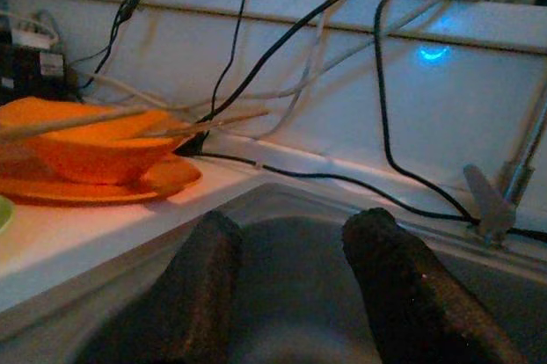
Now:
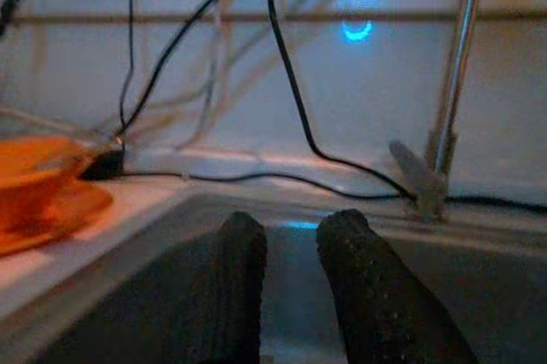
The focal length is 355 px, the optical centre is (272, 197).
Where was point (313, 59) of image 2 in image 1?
[401, 76]
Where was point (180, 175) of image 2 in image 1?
[254, 163]
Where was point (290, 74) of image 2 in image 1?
[381, 87]
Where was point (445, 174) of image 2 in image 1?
[514, 205]
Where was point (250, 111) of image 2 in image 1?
[330, 115]
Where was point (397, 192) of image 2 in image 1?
[459, 214]
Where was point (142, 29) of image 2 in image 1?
[246, 27]
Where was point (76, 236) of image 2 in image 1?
[171, 199]
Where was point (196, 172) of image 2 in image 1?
[269, 163]
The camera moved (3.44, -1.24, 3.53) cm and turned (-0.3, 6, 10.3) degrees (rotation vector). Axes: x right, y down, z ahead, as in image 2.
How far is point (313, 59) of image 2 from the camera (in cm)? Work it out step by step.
Match in image 1: (401, 76)
Lens distortion: small
Corrected for the turn = (401, 76) rotated by (0.3, -6, -10.3) degrees = (338, 60)
Parallax in x = 338 − 313 = 25 px
Pixels from centre = 338 − 272 = 66 px
Depth = (focal length × move right − pixels from centre × move ahead) ÷ parallax = (355 × 3.44 − 66 × 3.53) ÷ 25 = (1221.2 − 232.98) ÷ 25 = 988.22 ÷ 25 = 39.5 cm
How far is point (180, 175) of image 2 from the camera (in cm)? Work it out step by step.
Match in image 1: (254, 163)
Lens distortion: small
Corrected for the turn = (254, 163) rotated by (0.3, -6, -10.3) degrees = (211, 168)
Parallax in x = 211 − 180 = 31 px
Pixels from centre = 211 − 272 = -61 px
Depth = (focal length × move right − pixels from centre × move ahead) ÷ parallax = (355 × 3.44 − (-61) × 3.53) ÷ 31 = (1221.2 − (-215.33)) ÷ 31 = 1436.53 ÷ 31 = 46.3 cm
